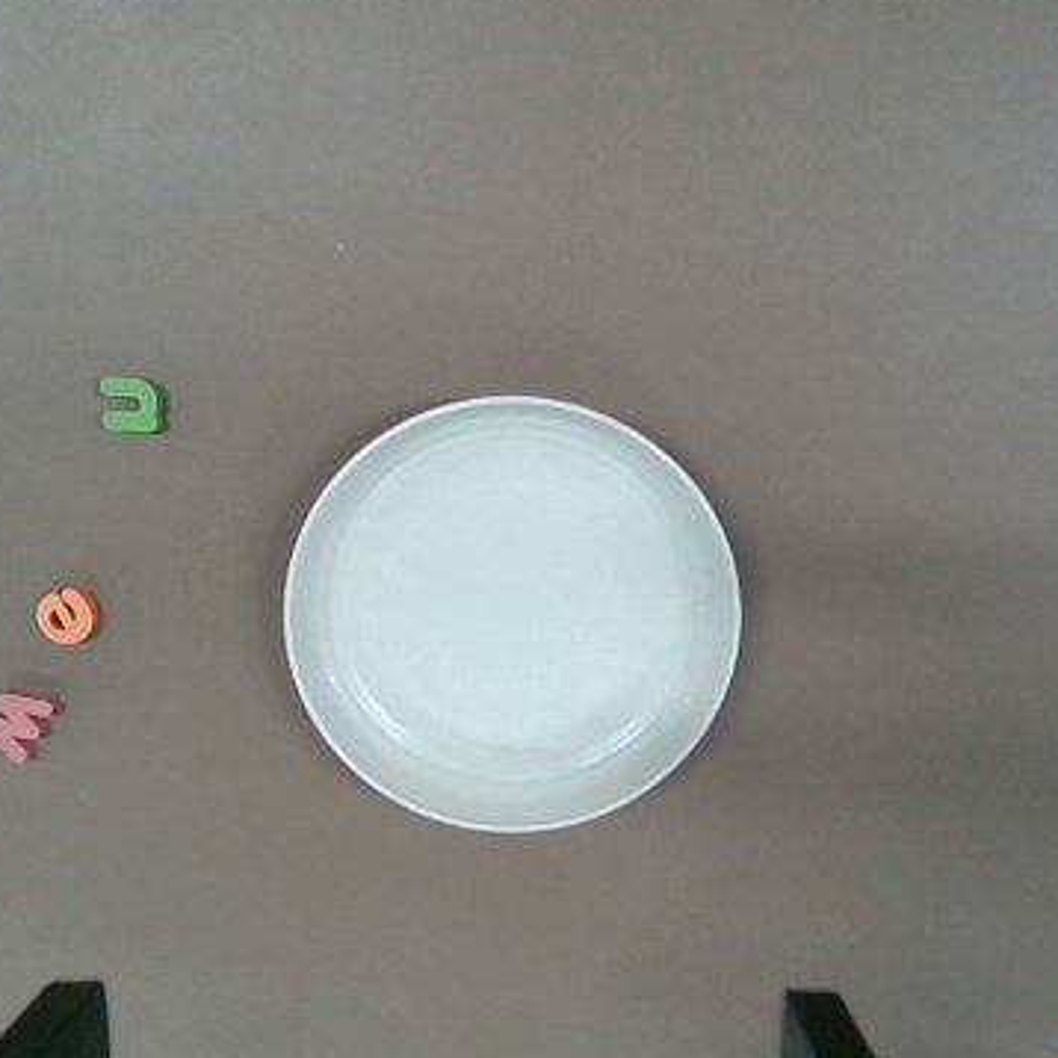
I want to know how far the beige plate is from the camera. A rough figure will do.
516 millimetres
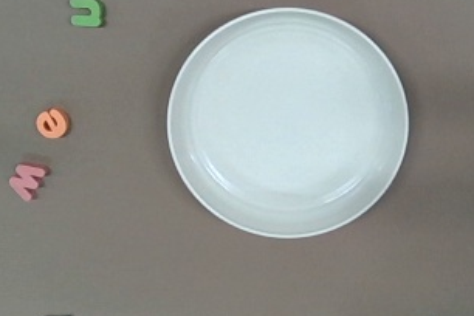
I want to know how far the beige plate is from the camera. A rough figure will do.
512 millimetres
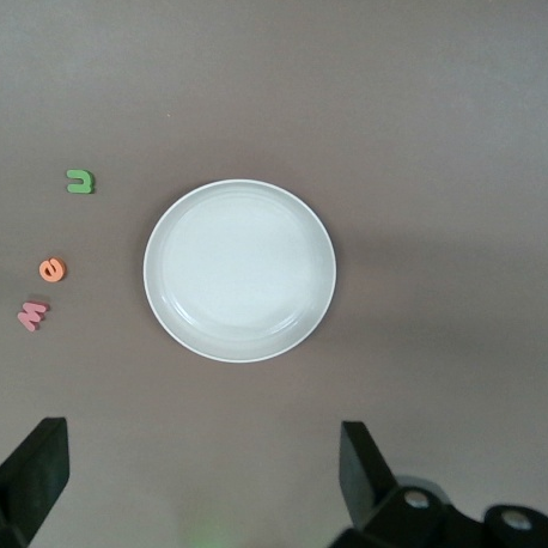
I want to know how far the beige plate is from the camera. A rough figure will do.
497 millimetres
